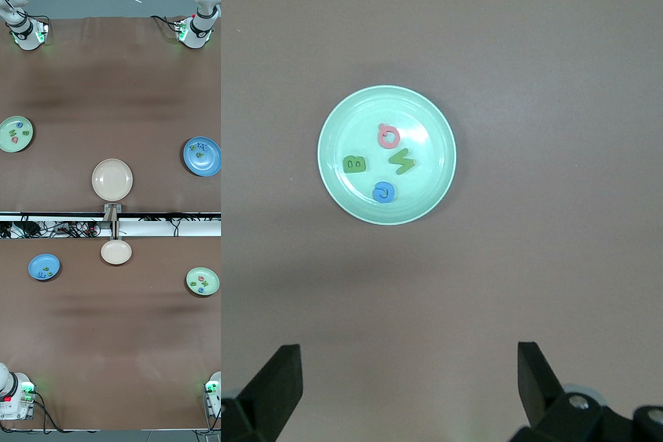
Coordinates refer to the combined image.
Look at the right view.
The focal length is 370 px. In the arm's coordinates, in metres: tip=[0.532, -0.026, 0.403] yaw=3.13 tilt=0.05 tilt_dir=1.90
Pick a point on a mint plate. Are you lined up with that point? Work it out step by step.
Mint plate: pixel (343, 130)
Spot straight below the gripper: (419, 214)
Offset right in the image ~ -0.108 m
Offset up in the image ~ 0.124 m
Image right, in the arm's axes = (cos(yaw), sin(yaw)) = (cos(3.13), sin(3.13)) = (-1.000, 0.012)
Image up, in the arm's axes = (-sin(yaw), cos(yaw)) = (-0.012, -1.000)
Move = offset right * image right + offset up * image up = -0.108 * (-1.000, 0.012) + 0.124 * (-0.012, -1.000) = (0.107, -0.125) m
Target = tip + move = (0.532, -0.026) + (0.107, -0.125) = (0.639, -0.151) m
Distance to move = sqrt(0.107**2 + (-0.125)**2) = 0.165 m
Lined up (within 0.02 m)? 0.165 >= 0.02, so no
